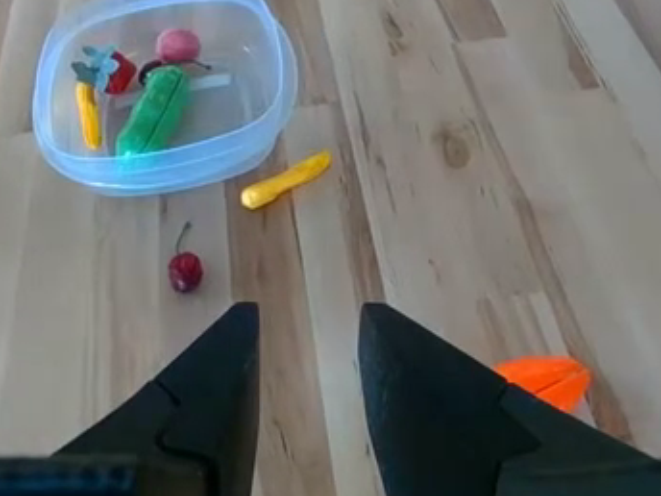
With respect to the green pod, the fingertips show up on the right side of the frame.
With the tupperware and the small cherry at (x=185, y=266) compared, the object at the smaller distance from the fingertips is the small cherry.
The small cherry is the target; the vertical direction the green pod needs to travel in the image is down.
